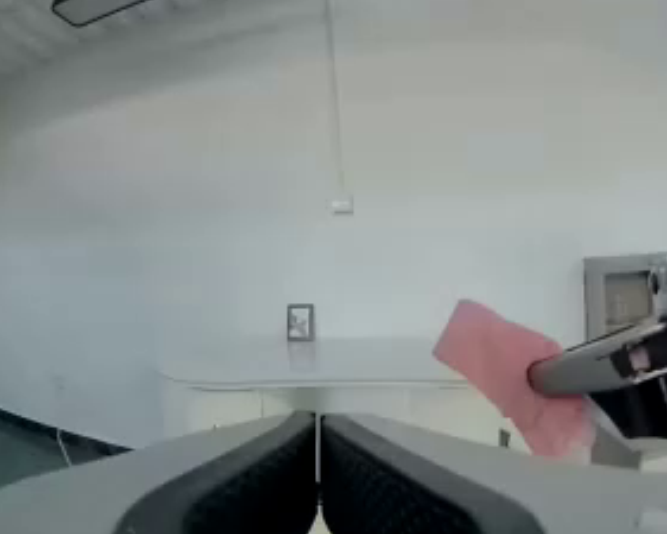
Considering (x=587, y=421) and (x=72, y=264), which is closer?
(x=587, y=421)

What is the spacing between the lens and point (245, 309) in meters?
1.59

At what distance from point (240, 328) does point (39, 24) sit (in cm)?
225.0

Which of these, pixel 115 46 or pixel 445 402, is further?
pixel 115 46

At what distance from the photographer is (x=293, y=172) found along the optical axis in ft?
5.12

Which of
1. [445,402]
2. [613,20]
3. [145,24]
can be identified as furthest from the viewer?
[145,24]

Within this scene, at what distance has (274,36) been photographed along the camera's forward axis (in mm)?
1593

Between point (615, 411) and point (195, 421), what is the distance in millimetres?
1129

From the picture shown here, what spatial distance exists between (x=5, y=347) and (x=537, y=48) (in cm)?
361.1

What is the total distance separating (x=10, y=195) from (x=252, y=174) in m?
1.88

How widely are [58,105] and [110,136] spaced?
629 mm

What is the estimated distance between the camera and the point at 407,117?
1.48 meters

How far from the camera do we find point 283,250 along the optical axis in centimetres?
156.1

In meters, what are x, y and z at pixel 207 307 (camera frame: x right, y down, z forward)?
(-0.588, 0.195, 1.619)

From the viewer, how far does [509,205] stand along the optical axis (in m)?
1.40

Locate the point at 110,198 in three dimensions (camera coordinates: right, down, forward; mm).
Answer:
(-1226, -367, 1738)

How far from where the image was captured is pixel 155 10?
5.472 feet

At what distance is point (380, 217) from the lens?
1492 millimetres

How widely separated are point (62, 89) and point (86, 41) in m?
0.36

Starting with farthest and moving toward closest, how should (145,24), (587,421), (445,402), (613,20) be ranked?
(145,24)
(613,20)
(445,402)
(587,421)

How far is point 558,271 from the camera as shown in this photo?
136.1cm

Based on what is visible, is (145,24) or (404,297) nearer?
(404,297)

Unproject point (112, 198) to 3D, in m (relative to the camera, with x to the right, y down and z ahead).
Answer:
(-1.208, -0.365, 1.735)
